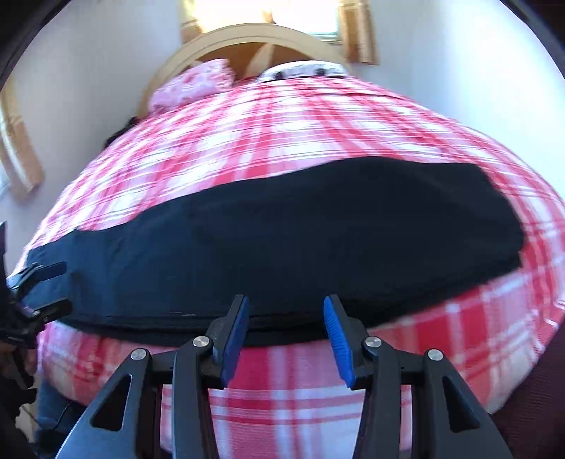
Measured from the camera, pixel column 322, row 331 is 5.3 in away.
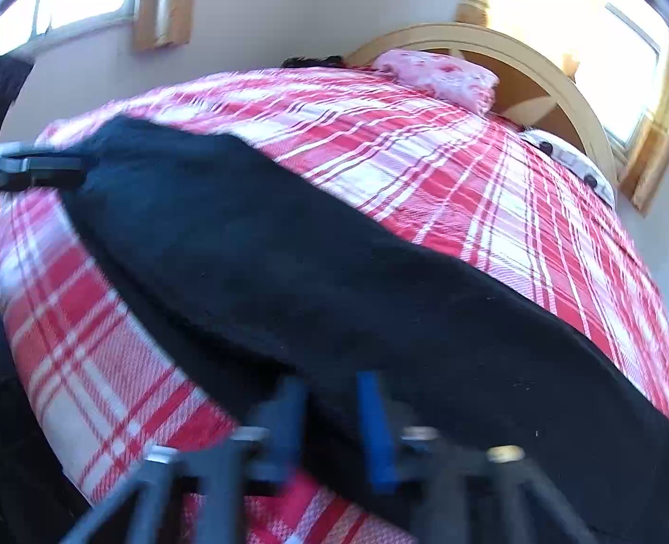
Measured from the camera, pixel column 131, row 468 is 3.2 in away.
